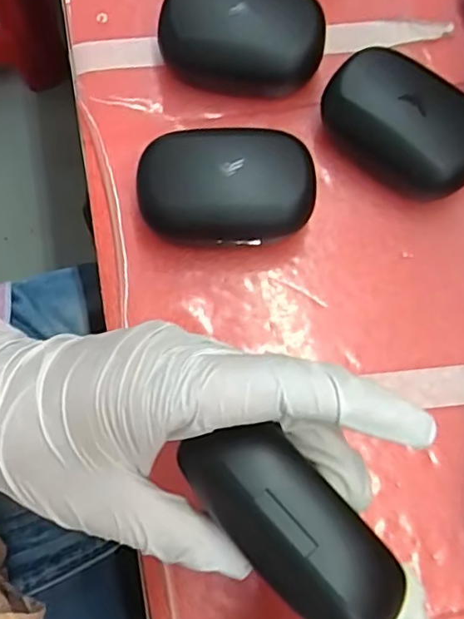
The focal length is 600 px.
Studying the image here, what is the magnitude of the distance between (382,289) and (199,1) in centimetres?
17.4

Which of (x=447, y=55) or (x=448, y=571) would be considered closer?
(x=448, y=571)

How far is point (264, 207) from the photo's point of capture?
0.287 meters

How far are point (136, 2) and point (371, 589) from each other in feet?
1.102

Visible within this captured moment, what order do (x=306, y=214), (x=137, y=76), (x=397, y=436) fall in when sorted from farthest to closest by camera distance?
1. (x=137, y=76)
2. (x=306, y=214)
3. (x=397, y=436)

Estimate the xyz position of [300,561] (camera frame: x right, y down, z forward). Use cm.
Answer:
(2.0, 7.2, 16.7)

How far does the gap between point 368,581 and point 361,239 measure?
7.35 inches

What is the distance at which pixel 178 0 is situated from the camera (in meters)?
0.320

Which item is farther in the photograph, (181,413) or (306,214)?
(306,214)

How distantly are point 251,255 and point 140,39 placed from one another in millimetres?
145

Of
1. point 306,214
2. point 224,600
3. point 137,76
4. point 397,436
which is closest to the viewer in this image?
point 397,436

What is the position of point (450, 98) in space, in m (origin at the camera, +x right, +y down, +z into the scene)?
(0.109, -0.105, 0.307)

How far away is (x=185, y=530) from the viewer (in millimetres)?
189

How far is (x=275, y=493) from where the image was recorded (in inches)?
6.86

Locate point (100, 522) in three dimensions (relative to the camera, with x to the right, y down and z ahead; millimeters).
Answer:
(-42, 68, 187)

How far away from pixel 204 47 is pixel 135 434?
22.0 centimetres

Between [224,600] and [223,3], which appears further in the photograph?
[223,3]

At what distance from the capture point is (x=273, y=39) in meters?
0.313

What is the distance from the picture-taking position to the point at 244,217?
0.289 metres

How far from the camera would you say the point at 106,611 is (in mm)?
343

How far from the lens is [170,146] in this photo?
29.3cm

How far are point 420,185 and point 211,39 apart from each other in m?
0.129

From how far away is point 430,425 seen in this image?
17.3 cm
